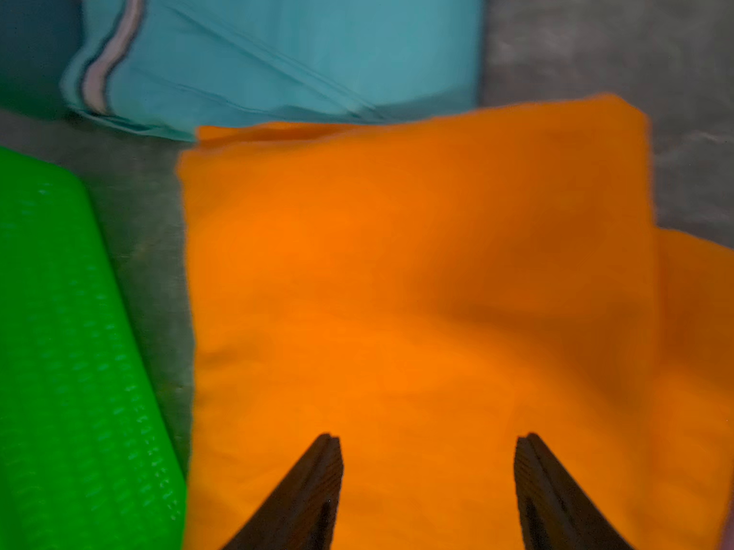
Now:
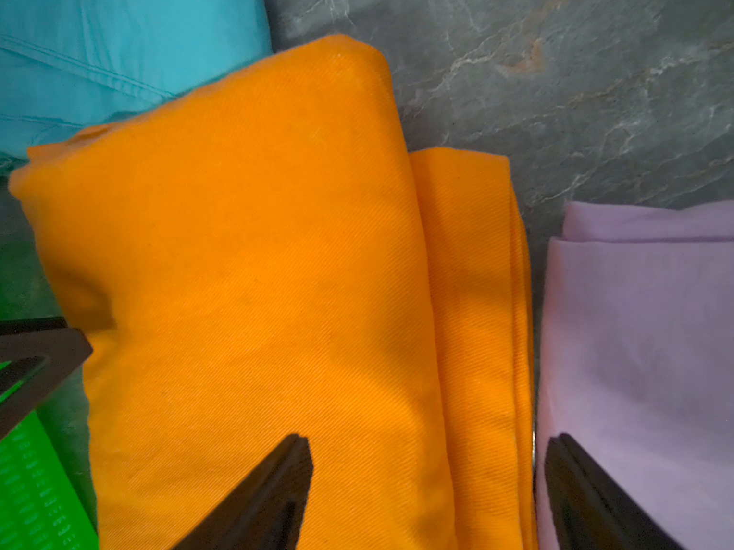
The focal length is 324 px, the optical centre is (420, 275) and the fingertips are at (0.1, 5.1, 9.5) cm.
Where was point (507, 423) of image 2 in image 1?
[694, 544]
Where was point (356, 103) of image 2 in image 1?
[616, 174]
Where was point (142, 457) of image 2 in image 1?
[257, 466]
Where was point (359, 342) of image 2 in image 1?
[555, 423]
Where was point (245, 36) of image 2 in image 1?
[464, 59]
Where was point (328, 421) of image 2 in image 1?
[489, 492]
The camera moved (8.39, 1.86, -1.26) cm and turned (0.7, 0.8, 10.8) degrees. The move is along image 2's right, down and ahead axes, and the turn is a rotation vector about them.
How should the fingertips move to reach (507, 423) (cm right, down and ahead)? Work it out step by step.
Match in image 1: (694, 544)
Lens distortion: small
With the camera's turn undone = (694, 544) rotated by (-0.7, -0.8, -10.8) degrees = (734, 491)
Shift in x = 734 − 507 = 227 px
Pixels from centre = 734 − 420 = 314 px
Depth = (focal length × move right − pixels from centre × move ahead) / shift = (324 × 8.39 − 314 × (-1.26)) / 227 = (2718.36 − (-395.64)) / 227 = 3114 / 227 = 13.7 cm
Right of the camera ≈ 3.7 cm
Down from the camera ≈ 5.9 cm
From the fingertips = (right, down, depth) − fingertips = (3.7, 5.9, 13.7) − (0.1, 5.1, 9.5) = (3.6, 0.8, 4.2) cm
Is that point where the fingertips would close? no
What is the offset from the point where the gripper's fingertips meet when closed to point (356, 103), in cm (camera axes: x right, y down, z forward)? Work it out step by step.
Match in image 1: (616, 174)
Lens distortion: small
With the camera's turn undone = (616, 174) rotated by (-0.7, -0.8, -10.8) degrees = (587, 145)
Shift in x = 587 − 356 = 231 px
Pixels from centre = 587 − 420 = 167 px
Depth = (focal length × move right − pixels from centre × move ahead) / shift = (324 × 8.39 − 167 × (-1.26)) / 231 = (2718.36 − (-210.42)) / 231 = 2928.78 / 231 = 12.7 cm
Right of the camera ≈ -2.5 cm
Down from the camera ≈ -6.3 cm
From the fingertips = (right, down, depth) − fingertips = (-2.5, -6.3, 12.7) − (0.1, 5.1, 9.5) = (-2.6, -11.4, 3.2) cm
Is that point where the fingertips would close? no
